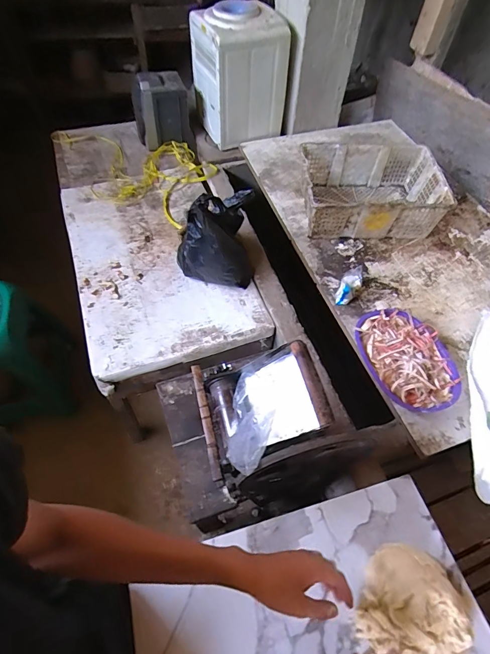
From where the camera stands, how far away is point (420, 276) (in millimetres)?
1234

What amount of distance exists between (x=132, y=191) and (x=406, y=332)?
3.859 ft

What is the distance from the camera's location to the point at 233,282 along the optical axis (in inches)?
46.69

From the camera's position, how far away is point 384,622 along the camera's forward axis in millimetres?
513

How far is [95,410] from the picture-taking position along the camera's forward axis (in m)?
1.494

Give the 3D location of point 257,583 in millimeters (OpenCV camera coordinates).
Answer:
(14, 298, 427)

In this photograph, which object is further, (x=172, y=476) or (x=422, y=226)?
(x=172, y=476)

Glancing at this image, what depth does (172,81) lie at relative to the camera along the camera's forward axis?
5.394ft

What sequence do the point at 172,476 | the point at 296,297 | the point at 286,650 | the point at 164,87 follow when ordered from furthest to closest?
the point at 164,87 → the point at 172,476 → the point at 296,297 → the point at 286,650

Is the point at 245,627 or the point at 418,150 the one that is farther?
the point at 418,150

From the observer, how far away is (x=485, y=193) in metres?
1.481

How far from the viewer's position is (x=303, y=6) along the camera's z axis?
4.485 feet

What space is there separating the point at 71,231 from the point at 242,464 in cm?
113.4

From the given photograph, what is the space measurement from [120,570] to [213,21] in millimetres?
1730

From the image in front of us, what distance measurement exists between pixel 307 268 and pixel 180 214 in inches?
22.06

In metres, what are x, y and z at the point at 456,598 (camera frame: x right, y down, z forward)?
(0.302, 0.388, 0.525)

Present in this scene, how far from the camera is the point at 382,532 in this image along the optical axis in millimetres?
604

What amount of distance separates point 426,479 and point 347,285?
23.26 inches

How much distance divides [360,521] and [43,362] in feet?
3.745

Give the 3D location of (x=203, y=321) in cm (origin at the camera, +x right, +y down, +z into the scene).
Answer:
(-12.7, -1.6, 113.3)

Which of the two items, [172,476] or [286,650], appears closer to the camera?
[286,650]

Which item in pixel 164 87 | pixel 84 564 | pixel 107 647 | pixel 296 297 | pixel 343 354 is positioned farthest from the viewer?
pixel 164 87

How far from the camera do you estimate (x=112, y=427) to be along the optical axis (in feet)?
4.878
